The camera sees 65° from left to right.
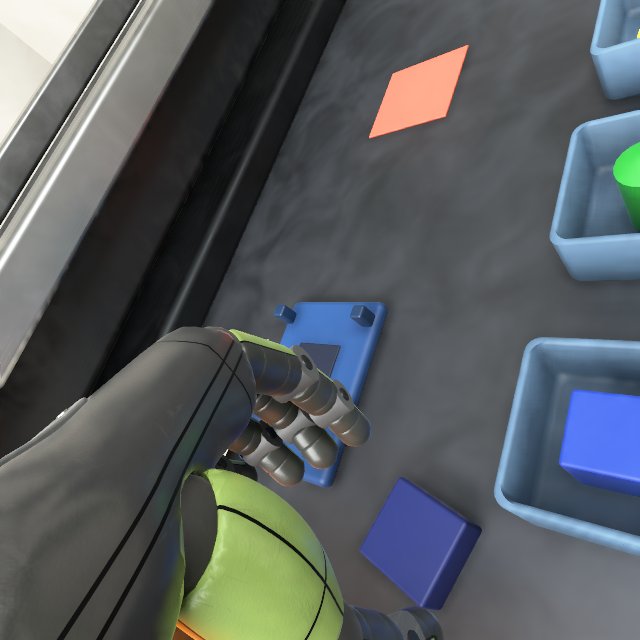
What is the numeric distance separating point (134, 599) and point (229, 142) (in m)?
0.559

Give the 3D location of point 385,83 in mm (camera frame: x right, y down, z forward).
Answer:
(64, -233, 498)

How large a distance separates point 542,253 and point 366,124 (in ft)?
0.827

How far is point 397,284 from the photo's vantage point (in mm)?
364

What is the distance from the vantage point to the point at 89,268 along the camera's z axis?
48.4 centimetres

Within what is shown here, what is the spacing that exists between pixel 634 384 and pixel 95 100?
454mm

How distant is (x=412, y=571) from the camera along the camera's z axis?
243 millimetres

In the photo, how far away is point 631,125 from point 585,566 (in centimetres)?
21.9

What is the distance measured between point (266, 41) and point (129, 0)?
1.163ft

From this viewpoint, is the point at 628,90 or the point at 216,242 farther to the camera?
the point at 216,242

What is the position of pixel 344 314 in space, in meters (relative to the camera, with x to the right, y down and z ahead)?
(0.018, -0.004, 0.366)

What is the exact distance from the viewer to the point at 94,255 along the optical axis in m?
0.487

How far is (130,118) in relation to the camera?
458mm

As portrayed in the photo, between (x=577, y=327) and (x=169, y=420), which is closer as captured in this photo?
(x=169, y=420)

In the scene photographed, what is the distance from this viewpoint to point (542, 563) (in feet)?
0.751

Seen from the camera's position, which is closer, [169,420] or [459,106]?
[169,420]

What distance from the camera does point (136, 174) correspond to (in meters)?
0.516

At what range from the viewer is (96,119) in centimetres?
43.7

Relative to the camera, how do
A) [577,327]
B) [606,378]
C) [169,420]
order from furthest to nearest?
[577,327], [606,378], [169,420]

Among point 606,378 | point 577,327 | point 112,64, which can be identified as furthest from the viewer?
point 112,64

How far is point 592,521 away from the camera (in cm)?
22.2

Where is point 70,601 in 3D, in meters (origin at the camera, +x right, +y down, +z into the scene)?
(-0.033, 0.037, 0.066)

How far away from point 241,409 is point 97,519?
0.167 ft
